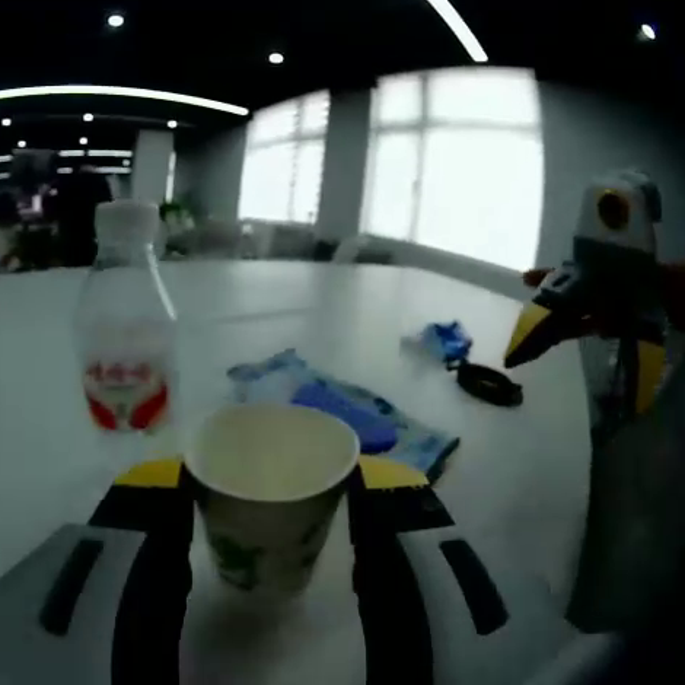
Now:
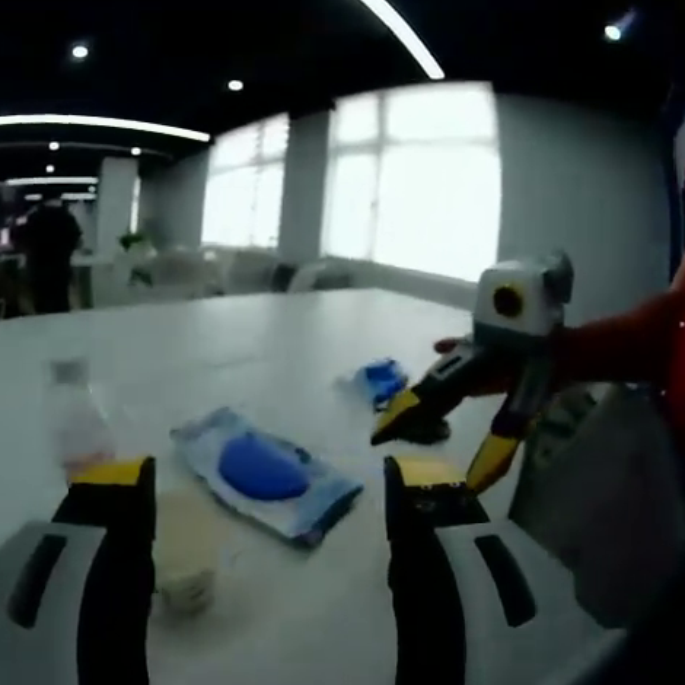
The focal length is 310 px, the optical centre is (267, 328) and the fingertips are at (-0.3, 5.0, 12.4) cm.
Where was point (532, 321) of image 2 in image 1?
[637, 235]
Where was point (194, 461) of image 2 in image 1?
[258, 402]
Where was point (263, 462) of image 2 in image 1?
[338, 411]
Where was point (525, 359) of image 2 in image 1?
[630, 282]
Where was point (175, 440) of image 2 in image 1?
[234, 380]
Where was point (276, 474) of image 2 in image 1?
[356, 424]
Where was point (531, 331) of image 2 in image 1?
[636, 246]
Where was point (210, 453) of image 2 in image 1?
[276, 397]
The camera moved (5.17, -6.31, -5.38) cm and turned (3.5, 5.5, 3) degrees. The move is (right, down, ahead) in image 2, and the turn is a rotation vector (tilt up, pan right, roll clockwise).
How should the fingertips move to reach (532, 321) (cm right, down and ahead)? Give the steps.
In image 1: (637, 235)
Lens distortion: too large to triangulate
Estimated depth ~ 15.8 cm
Right of the camera ~ 18.7 cm
Down from the camera ~ -0.5 cm
Offset = (right, down, depth) - fingertips = (18.7, -0.5, 15.8) - (-0.3, 5.0, 12.4) = (19.0, -5.5, 3.4) cm
Between the fingers? no
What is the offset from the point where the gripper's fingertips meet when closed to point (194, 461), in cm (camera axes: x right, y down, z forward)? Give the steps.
In image 1: (258, 402)
Lens distortion: too large to triangulate
Estimated depth ~ 32.2 cm
Right of the camera ~ -8.3 cm
Down from the camera ~ 15.1 cm
Offset = (right, down, depth) - fingertips = (-8.3, 15.1, 32.2) - (-0.3, 5.0, 12.4) = (-8.0, 10.1, 19.8) cm
Between the fingers? no
